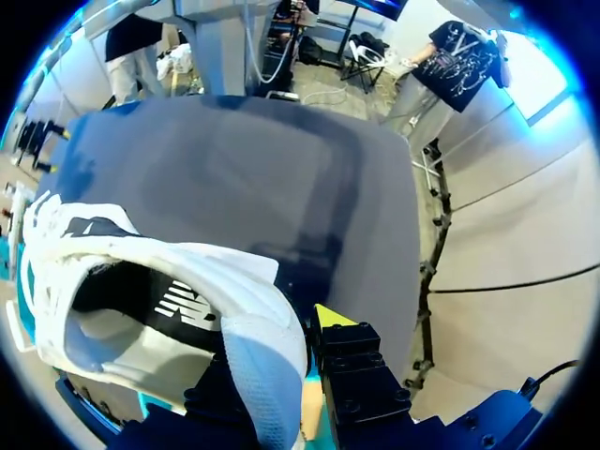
What's the depth to the point at (228, 196) in cm? Format: JSON
=> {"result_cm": 41.5}
depth from camera for the point at (261, 137)
Answer in cm. Format: JSON
=> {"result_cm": 46.8}
Tell me the distance between the point at (228, 196) and the point at (292, 211). Answer in cm. Format: JSON
=> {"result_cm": 14.6}
Compute the depth of the point at (262, 218) in camera coordinates. Answer in cm. Format: JSON
=> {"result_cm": 41.6}
The point at (378, 300) and the point at (413, 157): which one is nearer to the camera? Format: JSON
=> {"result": "point at (378, 300)"}
depth from camera for the point at (195, 125)
Answer in cm. Format: JSON
=> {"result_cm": 44.6}
From this vantage point, how far off is the point at (292, 211) in cm? Format: JSON
=> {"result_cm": 43.3}
Checking: how far is the point at (378, 300) from the point at (262, 218) in cm? Format: JSON
=> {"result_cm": 32.5}
